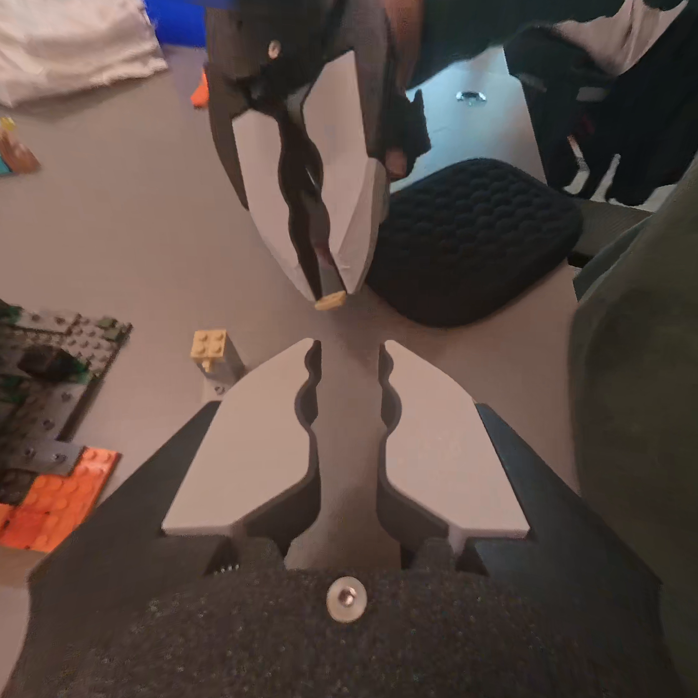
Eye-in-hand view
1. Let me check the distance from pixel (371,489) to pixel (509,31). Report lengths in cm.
31.9cm
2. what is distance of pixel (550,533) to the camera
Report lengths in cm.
6.0cm
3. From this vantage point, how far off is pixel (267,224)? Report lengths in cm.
16.7cm
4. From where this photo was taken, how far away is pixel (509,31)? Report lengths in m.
0.247m
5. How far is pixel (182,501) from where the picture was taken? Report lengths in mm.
65mm
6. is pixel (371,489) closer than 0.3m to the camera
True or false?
true
